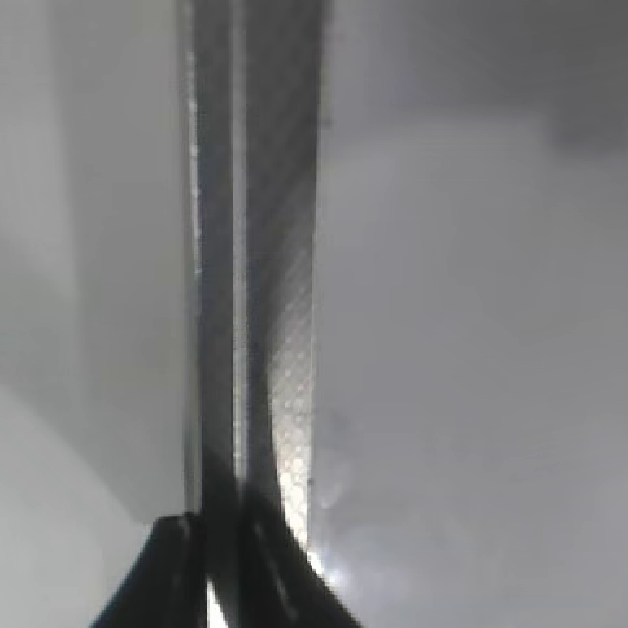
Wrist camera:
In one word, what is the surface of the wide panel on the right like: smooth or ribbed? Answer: smooth
What's the distance between the gripper's fingertips and the metal frame strip at <257, 246>? No need to be exact. Answer: The gap is 5 centimetres.
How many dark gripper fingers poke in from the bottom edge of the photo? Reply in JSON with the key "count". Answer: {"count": 2}
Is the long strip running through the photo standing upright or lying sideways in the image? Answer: upright, running top to bottom
